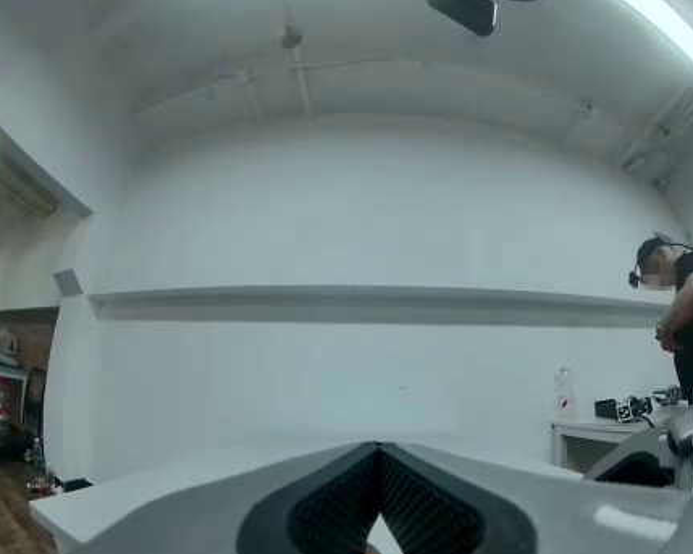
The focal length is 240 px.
I want to know how far pixel [380, 96] is from the camera. Give it in feet. Roughly is fine.
=> 5 feet
For this image, determine the depth of pixel [223, 246]. Give it in feet. Roughly is fine.
=> 4 feet
what depth is pixel [601, 331] at
Give it in feet. Roughly is fine.
=> 3 feet
closer one? pixel [498, 243] / pixel [165, 235]
=> pixel [498, 243]
Please report the distance between the lens and pixel [264, 335]. Give it in feet. Roughly is fine.
=> 4 feet
Can you measure pixel [601, 331] to pixel [264, 335], in feet? Roughly is fine.
=> 6 feet
